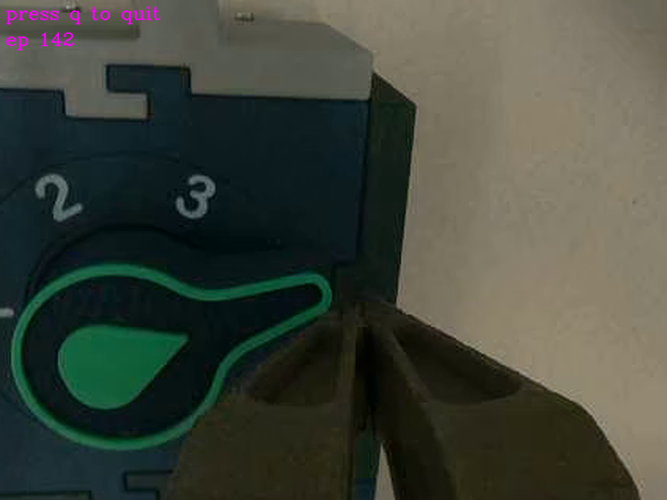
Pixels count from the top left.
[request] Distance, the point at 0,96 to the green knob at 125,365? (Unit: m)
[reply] 0.059 metres
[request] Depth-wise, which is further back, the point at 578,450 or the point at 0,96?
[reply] the point at 0,96
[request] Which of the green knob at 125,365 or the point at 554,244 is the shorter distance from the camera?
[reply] the green knob at 125,365
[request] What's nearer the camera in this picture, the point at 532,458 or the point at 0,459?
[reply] the point at 532,458
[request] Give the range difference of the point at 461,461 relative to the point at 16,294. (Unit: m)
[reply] -0.069 metres
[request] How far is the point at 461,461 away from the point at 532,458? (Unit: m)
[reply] 0.008 metres
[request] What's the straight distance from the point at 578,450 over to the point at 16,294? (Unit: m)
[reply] 0.120 metres
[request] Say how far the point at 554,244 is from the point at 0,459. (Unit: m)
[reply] 0.199 metres
